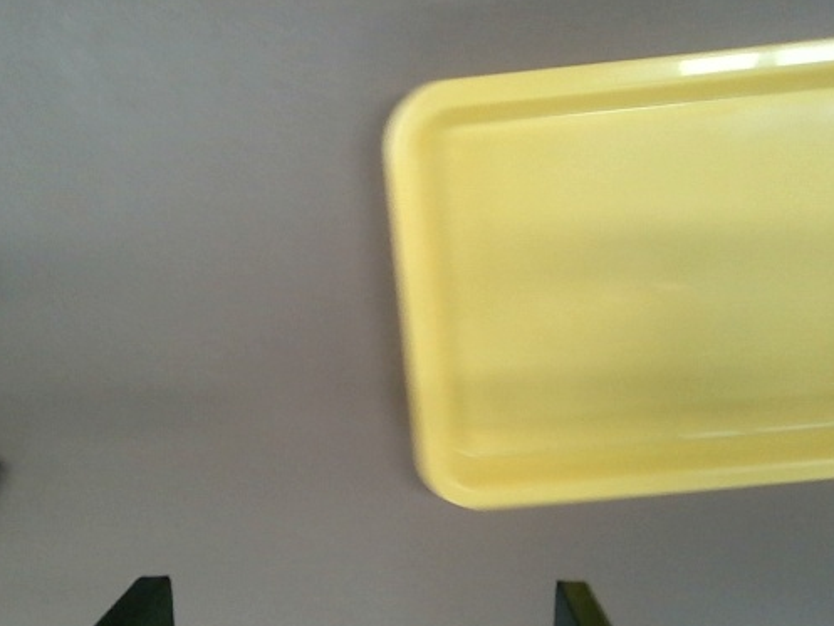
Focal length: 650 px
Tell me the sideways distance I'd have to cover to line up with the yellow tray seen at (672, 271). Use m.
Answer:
0.173 m to the right, roughly.
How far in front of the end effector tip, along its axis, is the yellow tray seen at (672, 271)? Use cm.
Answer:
The yellow tray seen at (672, 271): 24.8 cm.
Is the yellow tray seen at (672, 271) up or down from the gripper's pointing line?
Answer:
Move the gripper up.
